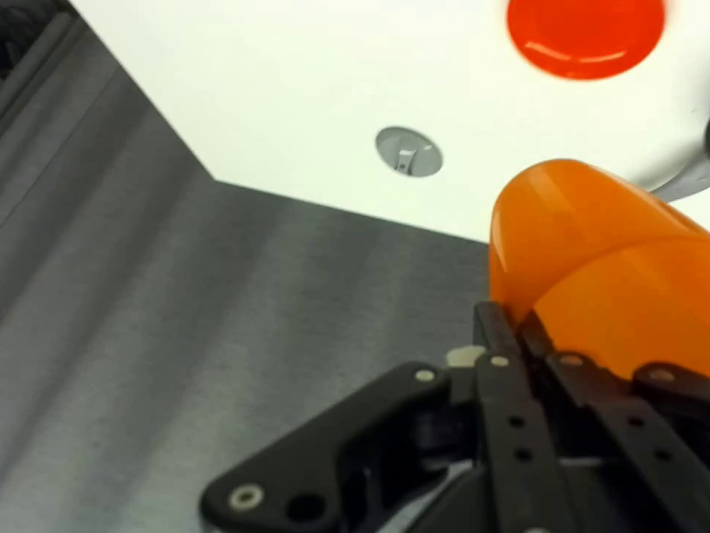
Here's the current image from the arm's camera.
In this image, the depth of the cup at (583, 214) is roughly 16 centimetres.
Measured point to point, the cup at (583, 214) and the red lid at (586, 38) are 24 centimetres apart.
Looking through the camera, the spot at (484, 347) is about 14 centimetres away.
